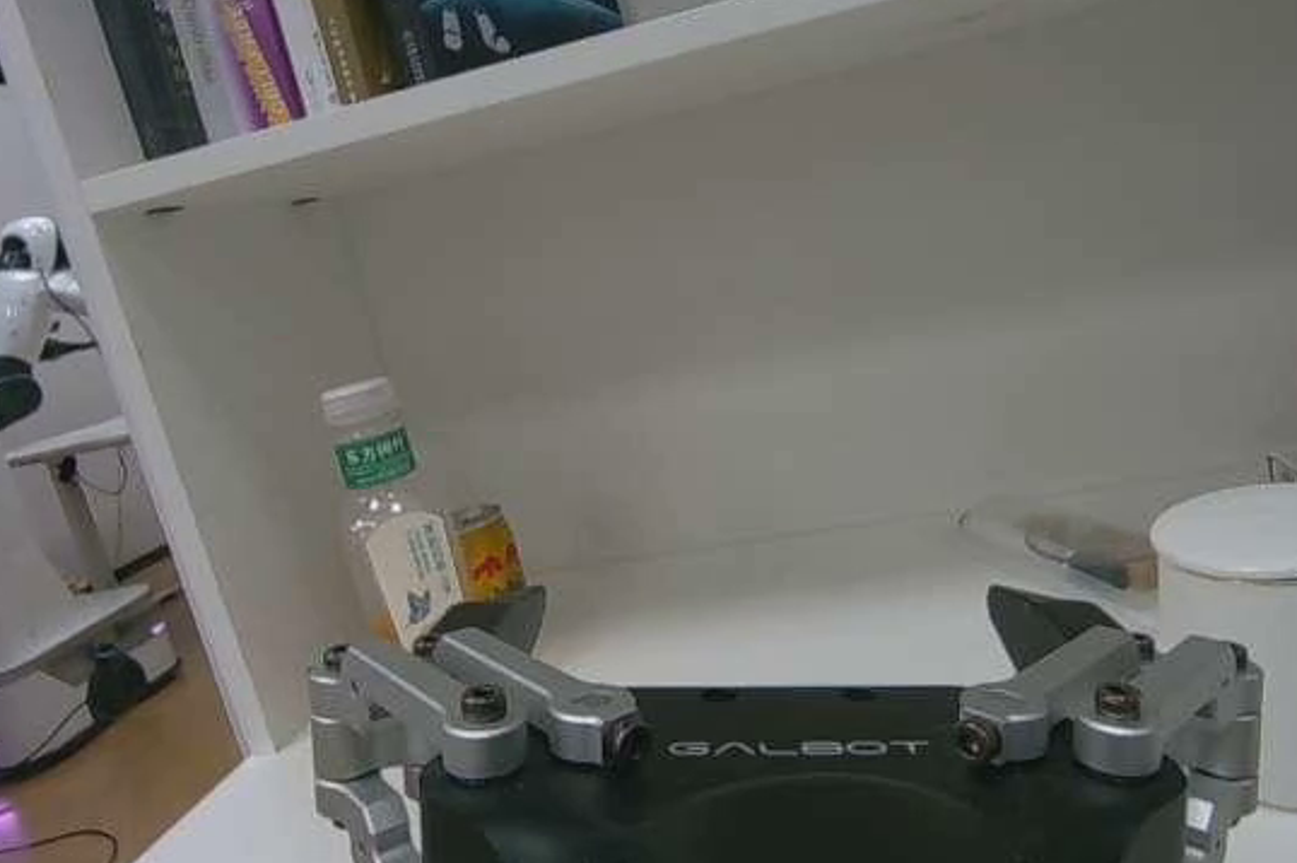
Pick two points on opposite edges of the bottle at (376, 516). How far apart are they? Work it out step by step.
Actual size ≈ 4.6 cm
Endpoints: (342, 525), (426, 504)
Size in the image = sqrt((426 - 342)^2 + (525 - 504)^2) = 87 px
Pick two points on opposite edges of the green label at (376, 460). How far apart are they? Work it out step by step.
Actual size ≈ 3.8 cm
Endpoints: (340, 470), (410, 451)
Size in the image = sqrt((410 - 340)^2 + (470 - 451)^2) = 73 px
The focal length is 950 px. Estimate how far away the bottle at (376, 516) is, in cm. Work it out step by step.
Depth = focal length * actual size / size in the image = 950 * 4.6 / 87 = 50.2 cm
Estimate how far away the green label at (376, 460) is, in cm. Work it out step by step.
Depth = focal length * actual size / size in the image = 950 * 3.8 / 73 = 49.5 cm
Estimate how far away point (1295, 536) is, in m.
0.33
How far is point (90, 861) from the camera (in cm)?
185.6
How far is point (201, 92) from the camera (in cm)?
54.9
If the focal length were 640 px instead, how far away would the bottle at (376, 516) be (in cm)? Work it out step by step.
Depth = focal length * actual size / size in the image = 640 * 4.6 / 87 = 33.8 cm
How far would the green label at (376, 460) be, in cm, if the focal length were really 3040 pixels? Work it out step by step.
Depth = focal length * actual size / size in the image = 3040 * 3.8 / 73 = 158.2 cm
